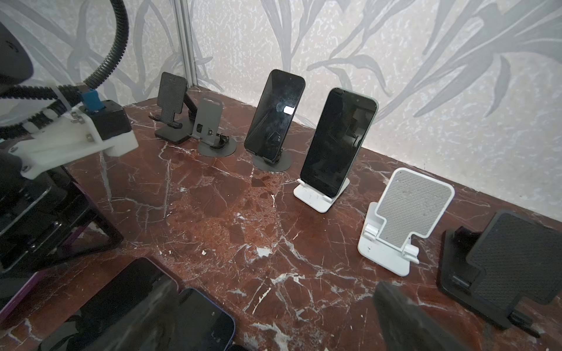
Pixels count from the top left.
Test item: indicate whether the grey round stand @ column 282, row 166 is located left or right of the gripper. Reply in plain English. The lateral correction needed for the grey round stand @ column 282, row 166 is to the right.
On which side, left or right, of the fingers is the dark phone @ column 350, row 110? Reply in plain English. Horizontally, the dark phone @ column 350, row 110 is offset from the gripper to the right.
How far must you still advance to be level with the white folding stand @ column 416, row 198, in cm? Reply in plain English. Measured along the approach axis, the fingertips are short of the white folding stand @ column 416, row 198 by 14.7 centimeters.
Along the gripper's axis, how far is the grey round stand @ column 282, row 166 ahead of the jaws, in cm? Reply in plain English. The fingertips would draw even with the grey round stand @ column 282, row 166 after a forward move of 31.3 centimeters.
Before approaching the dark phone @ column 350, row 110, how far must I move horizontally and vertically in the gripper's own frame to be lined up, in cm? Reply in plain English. Aligning the claw with the dark phone @ column 350, row 110 in the tool frame takes 10.3 centimeters right and 4.2 centimeters up.
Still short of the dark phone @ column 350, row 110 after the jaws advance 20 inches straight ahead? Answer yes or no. No
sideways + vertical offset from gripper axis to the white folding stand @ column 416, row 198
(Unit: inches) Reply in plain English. Aligning the claw with the white folding stand @ column 416, row 198 in the gripper's own frame takes 6.8 inches right and 1.7 inches down.
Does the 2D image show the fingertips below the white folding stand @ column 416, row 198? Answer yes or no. Yes.
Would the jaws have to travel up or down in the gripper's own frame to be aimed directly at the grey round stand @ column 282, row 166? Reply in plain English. In the tool frame, the vertical direction toward the grey round stand @ column 282, row 166 is down.
